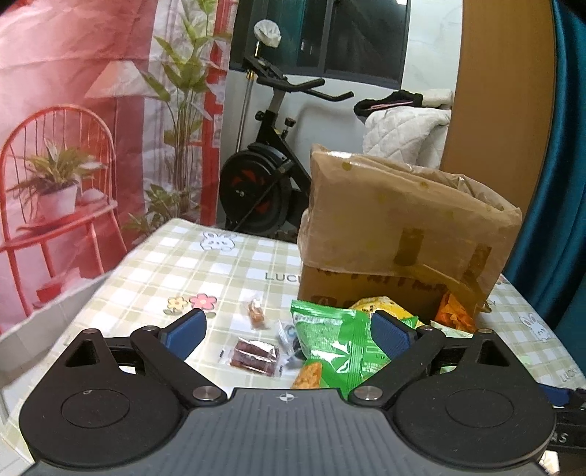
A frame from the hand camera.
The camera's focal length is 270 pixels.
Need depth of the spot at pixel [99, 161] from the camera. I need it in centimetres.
Estimated at 63.9 centimetres.

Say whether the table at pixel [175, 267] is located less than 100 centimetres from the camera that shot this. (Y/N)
Y

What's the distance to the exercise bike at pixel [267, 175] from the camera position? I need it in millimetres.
Around 1263 millimetres.

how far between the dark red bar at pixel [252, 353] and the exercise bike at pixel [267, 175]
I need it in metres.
Close to 1.063 metres.

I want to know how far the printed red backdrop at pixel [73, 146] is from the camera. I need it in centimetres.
Roughly 54.0 centimetres.

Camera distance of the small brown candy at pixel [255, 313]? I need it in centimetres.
Estimated at 35.6 centimetres.

